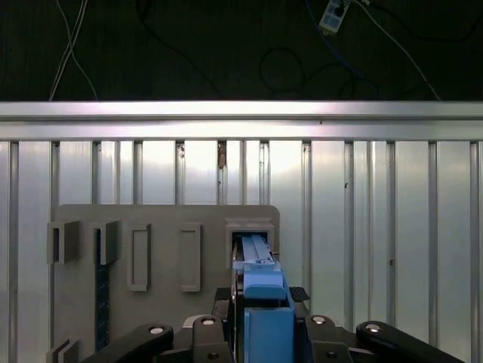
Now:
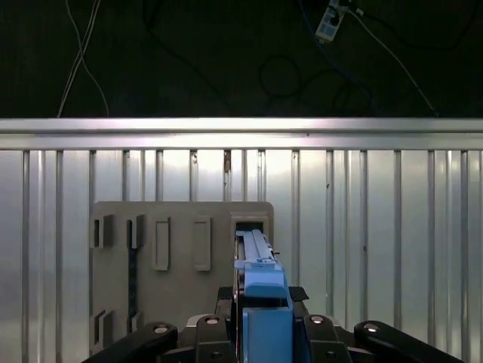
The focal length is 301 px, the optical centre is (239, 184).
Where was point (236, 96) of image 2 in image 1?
[235, 91]
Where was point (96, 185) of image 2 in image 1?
[60, 185]
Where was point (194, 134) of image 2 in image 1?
[181, 121]
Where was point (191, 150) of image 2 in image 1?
[177, 141]
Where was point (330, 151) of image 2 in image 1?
[350, 143]
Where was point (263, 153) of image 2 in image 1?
[267, 145]
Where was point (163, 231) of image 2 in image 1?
[141, 241]
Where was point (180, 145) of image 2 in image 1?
[164, 135]
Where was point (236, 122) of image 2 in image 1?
[233, 107]
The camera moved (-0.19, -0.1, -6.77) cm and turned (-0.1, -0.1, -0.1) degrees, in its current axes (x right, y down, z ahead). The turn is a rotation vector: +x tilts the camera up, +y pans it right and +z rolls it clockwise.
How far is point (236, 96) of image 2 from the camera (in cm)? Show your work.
Same point in image 1: (235, 91)
Lens distortion: small
Without the rotation = (235, 91) rotated by (0.1, 0.1, 0.1) degrees = (236, 90)
Disparity in y = 90 - 96 = -6 px, too small to triangulate
Estimated depth ~ 118.6 cm
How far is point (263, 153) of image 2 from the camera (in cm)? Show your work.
Same point in image 1: (267, 145)
Lens distortion: small
Without the rotation = (267, 145) rotated by (0.1, 0.1, 0.1) degrees = (268, 145)
Disparity in y = 145 - 153 = -8 px, too small to triangulate
Estimated depth ~ 35.2 cm
